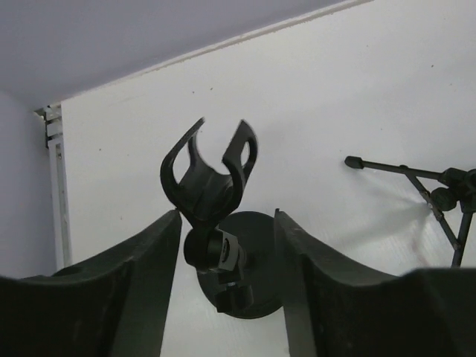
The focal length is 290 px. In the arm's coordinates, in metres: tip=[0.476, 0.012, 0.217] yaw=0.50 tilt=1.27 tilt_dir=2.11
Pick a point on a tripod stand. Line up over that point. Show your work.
Tripod stand: at (442, 200)
Spot straight below the gripper: (254, 263)
Gap right in the picture ≈ 0.172 m
Gap up in the picture ≈ 0.043 m
Picture right, in the arm's axes = (cos(yaw), sin(yaw)) = (cos(0.50), sin(0.50)) = (0.878, 0.479)
Picture up, in the arm's axes = (-sin(yaw), cos(yaw)) = (-0.479, 0.878)
Move = gap right × picture right + gap up × picture up = 0.172 × (0.878, 0.479) + 0.043 × (-0.479, 0.878) = (0.130, 0.120) m
Target = tip + move = (0.476, 0.012) + (0.130, 0.120) = (0.606, 0.132) m
Length of the move = √(0.130² + 0.120²) = 0.177 m
Lined up to begin with (within 0.02 m)? 0.177 ≥ 0.02, so no
